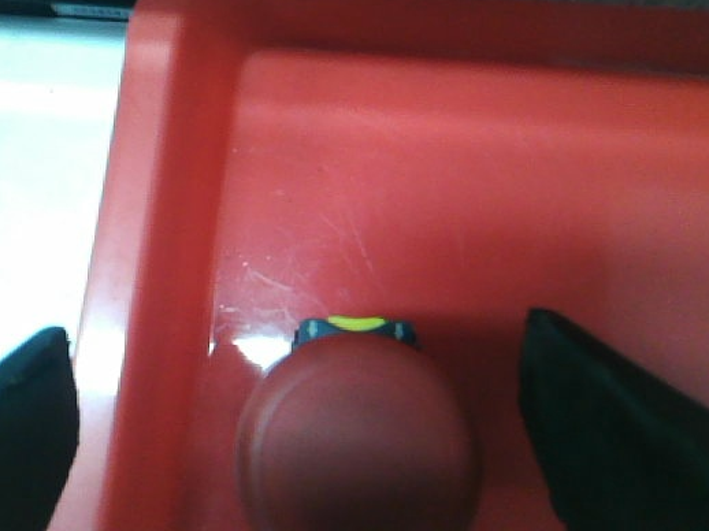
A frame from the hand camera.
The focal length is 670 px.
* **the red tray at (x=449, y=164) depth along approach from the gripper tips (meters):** 0.077
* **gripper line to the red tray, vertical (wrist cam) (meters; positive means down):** -0.012
